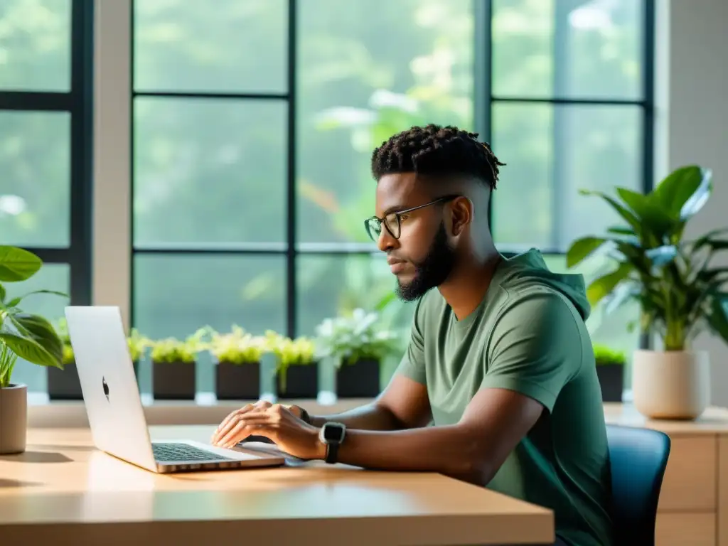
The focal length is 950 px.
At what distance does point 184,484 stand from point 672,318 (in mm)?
2540

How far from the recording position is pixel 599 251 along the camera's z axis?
3785 mm

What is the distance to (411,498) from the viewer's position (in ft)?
4.96

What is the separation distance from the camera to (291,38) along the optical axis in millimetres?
4211

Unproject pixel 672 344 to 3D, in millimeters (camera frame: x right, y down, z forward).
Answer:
(1203, 278, 3709)

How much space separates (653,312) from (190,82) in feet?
7.20

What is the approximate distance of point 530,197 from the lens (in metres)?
4.39

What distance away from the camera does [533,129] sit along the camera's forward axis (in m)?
4.37

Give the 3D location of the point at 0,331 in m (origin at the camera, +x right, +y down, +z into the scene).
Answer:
(-0.84, 0.13, 2.19)

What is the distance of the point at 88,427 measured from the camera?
3.69 metres

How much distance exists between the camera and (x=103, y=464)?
1937mm

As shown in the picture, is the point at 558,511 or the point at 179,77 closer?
the point at 558,511

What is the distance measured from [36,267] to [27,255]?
0.04 meters

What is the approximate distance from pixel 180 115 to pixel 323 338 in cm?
117

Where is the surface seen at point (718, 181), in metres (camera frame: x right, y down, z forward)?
(1.59, -0.41, 4.27)

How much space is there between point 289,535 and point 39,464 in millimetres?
833

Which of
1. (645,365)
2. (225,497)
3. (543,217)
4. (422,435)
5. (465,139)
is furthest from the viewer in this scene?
(543,217)

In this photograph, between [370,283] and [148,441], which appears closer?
[148,441]

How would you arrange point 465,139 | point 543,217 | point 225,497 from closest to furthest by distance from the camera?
point 225,497, point 465,139, point 543,217

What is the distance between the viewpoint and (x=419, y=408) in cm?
251

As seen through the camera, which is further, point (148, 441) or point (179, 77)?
point (179, 77)

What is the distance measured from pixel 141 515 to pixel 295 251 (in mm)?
2900

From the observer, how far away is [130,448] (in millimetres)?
1883
